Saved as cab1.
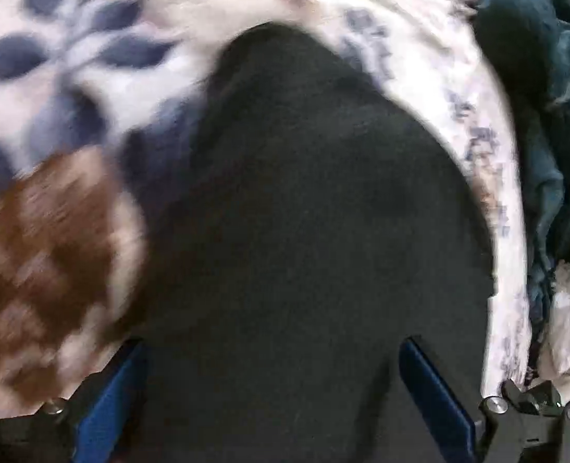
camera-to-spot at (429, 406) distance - 86 millimeters
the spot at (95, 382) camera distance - 65 millimeters
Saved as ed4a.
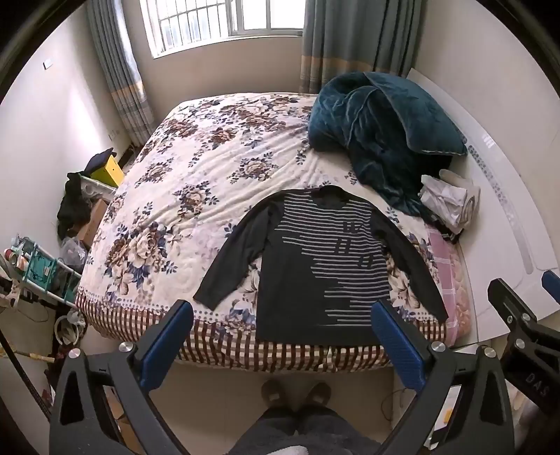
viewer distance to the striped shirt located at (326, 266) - 715 millimeters
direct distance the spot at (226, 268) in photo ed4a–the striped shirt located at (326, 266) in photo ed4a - 339 millimeters
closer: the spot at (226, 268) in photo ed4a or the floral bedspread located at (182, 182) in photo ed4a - the spot at (226, 268) in photo ed4a
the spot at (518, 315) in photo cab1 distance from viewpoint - 430 millimeters
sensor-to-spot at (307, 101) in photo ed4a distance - 1287 millimeters
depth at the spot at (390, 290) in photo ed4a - 673 millimeters
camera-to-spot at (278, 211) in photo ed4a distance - 833 millimeters
